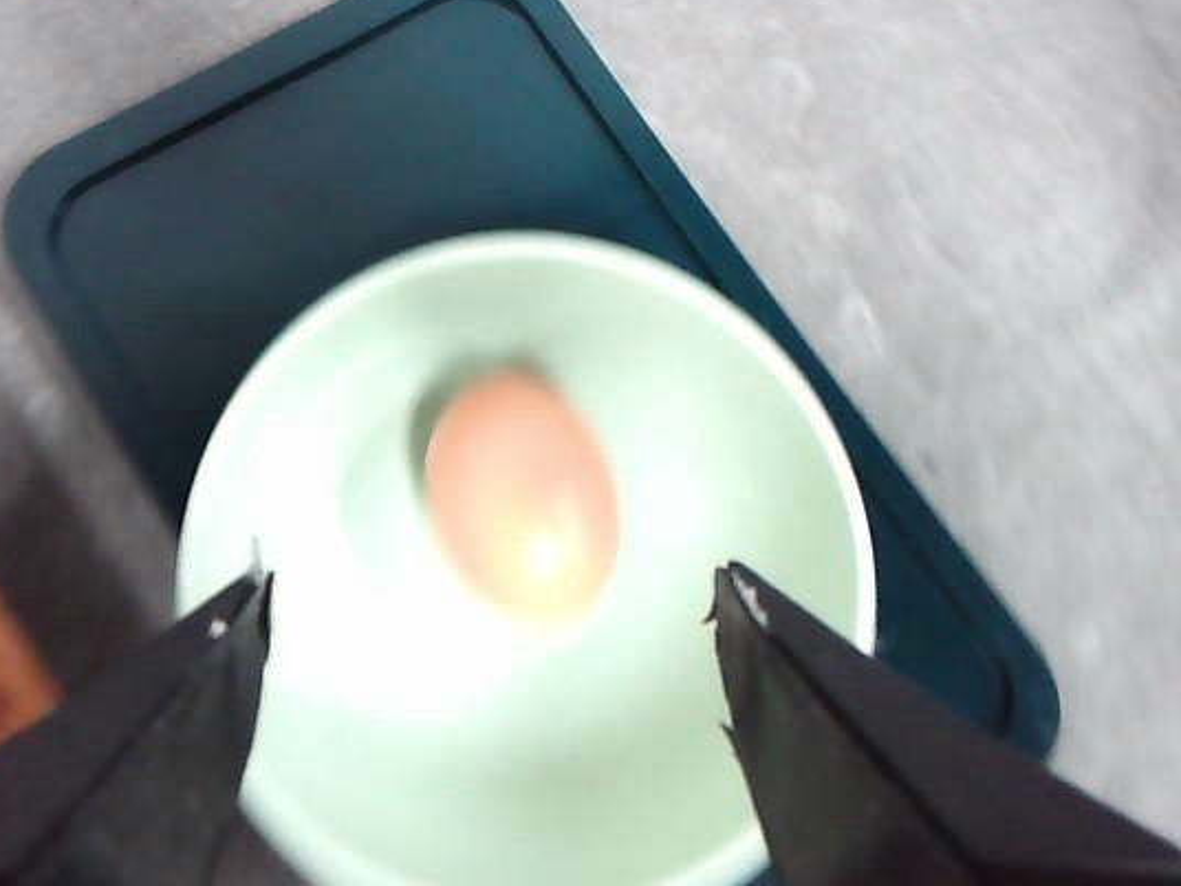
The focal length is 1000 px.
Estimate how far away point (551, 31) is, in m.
0.286
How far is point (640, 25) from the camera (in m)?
0.297
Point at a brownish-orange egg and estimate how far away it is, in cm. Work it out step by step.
Position in the image: (521, 496)
Edges: (465, 383), (580, 614)
Apparent span = √((580 − 465)² + (614 − 383)²) = 258 px
Physical span ≈ 6.3 cm
Depth = focal length × physical span ÷ apparent span = 1000 × 6.3 ÷ 258 = 24.4 cm
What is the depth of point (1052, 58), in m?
0.308
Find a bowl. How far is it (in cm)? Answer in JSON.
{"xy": [807, 468], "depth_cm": 21.9}
